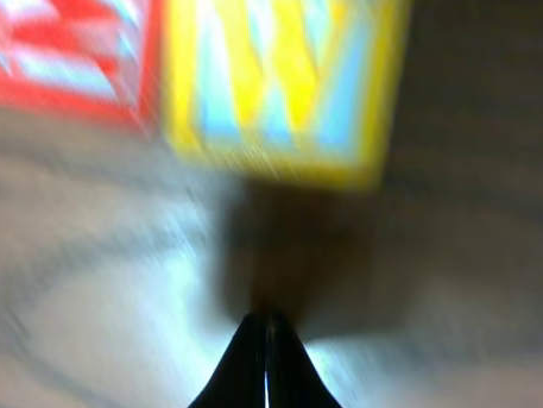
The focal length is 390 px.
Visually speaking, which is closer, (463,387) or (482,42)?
(482,42)

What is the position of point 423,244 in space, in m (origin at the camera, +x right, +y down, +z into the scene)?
(0.034, 0.009, 0.087)

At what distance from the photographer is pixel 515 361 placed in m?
0.092

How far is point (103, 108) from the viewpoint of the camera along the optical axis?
0.186 feet

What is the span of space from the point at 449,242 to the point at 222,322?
5.8 cm

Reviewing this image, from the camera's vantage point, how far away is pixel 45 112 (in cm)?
8.9

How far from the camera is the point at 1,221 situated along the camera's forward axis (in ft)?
0.324

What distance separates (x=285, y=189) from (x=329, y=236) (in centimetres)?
1.5

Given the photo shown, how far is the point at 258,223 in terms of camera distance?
0.296 feet

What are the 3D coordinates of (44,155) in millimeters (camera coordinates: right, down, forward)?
(-56, -12, 92)

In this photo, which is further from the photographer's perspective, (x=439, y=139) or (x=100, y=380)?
(x=100, y=380)

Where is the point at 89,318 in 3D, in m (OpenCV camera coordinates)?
(-0.050, 0.031, 0.104)

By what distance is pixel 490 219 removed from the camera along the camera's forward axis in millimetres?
84

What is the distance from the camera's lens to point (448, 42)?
7.5 cm

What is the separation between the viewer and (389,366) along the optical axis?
9.6 cm

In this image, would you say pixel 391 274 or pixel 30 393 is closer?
pixel 391 274

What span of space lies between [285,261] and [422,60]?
0.052 meters

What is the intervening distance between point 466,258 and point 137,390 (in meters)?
0.094

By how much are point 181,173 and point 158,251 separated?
0.070 feet

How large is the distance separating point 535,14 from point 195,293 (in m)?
0.093

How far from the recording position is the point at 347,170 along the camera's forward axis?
8.4 cm
